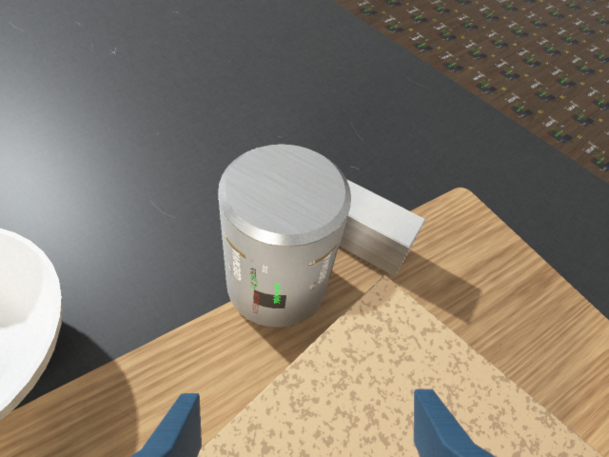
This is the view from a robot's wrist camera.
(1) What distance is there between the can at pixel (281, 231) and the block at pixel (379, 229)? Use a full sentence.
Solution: The distance of the can at pixel (281, 231) from the block at pixel (379, 229) is about 0.115 m.
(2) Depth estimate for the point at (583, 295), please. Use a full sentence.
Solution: The photo places the point at (583, 295) at a depth of 0.349 m.
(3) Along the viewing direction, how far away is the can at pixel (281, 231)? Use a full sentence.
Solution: The can at pixel (281, 231) is at a depth of 0.220 m.
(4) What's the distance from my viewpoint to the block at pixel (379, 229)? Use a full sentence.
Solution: The photo places the block at pixel (379, 229) at a depth of 0.314 m.
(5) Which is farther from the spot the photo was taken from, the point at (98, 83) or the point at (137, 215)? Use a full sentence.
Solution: Of the point at (98, 83) and the point at (137, 215), the more remote from the camera is the point at (98, 83).
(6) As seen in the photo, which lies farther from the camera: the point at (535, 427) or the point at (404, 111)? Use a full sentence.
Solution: Of the point at (535, 427) and the point at (404, 111), the camera is farther from the point at (404, 111).
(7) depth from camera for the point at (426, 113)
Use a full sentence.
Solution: The estimated depth of the point at (426, 113) from the camera is 0.469 m.
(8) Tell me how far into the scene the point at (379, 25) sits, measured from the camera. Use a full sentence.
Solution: In this image, the depth of the point at (379, 25) is roughly 2.178 m.
